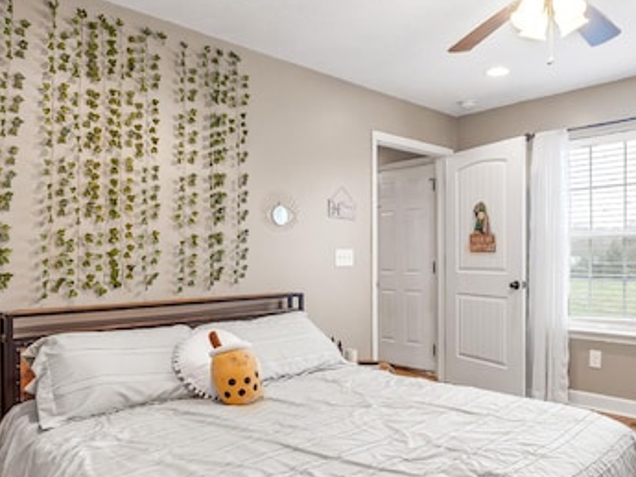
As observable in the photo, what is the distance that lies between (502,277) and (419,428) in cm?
268

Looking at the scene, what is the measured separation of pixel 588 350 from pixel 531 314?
20.4 inches

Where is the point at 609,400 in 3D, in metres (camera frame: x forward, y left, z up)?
(3.74, -2.22, -1.24)

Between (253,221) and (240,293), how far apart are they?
0.46m

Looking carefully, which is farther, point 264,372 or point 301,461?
point 264,372

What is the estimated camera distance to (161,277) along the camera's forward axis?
3081 mm

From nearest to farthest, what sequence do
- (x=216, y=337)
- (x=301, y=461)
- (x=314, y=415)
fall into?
(x=301, y=461) < (x=314, y=415) < (x=216, y=337)

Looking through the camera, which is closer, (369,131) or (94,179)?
(94,179)

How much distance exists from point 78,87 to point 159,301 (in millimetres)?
1131

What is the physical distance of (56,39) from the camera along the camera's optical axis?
9.20ft

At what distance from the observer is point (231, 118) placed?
340cm

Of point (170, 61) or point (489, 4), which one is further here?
point (170, 61)

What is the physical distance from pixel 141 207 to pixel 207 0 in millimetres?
1117

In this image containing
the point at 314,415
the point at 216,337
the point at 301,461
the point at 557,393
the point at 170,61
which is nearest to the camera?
the point at 301,461

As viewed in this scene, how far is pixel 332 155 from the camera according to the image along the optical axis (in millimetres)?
3934

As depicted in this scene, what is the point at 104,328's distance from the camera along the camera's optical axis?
9.17 feet

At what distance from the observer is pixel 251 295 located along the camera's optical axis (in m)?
3.39

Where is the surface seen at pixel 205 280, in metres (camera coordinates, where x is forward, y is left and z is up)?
(3.27, 0.63, -0.26)

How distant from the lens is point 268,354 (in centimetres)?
273

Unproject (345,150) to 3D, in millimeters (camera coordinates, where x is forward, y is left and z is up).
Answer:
(4017, -230, 649)

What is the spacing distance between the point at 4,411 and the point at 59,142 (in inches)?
49.3

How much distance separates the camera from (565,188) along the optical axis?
3942 mm

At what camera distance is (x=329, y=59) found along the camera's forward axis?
3.63 metres
